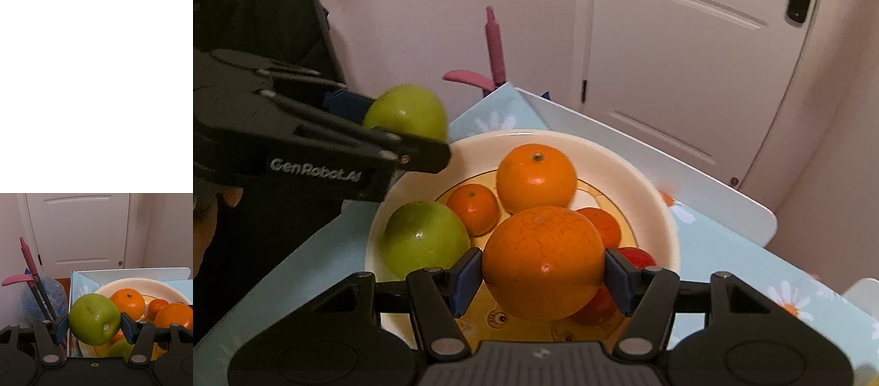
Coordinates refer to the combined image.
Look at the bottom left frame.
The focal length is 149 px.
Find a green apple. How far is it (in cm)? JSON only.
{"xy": [94, 319], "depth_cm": 12.2}
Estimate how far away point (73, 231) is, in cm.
110.9
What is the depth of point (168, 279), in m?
0.306
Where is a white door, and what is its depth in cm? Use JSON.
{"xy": [77, 204], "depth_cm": 96.3}
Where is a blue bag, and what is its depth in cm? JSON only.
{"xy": [31, 306], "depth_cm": 77.8}
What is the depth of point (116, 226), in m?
1.105
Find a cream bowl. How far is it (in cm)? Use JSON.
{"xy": [172, 289], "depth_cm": 24.9}
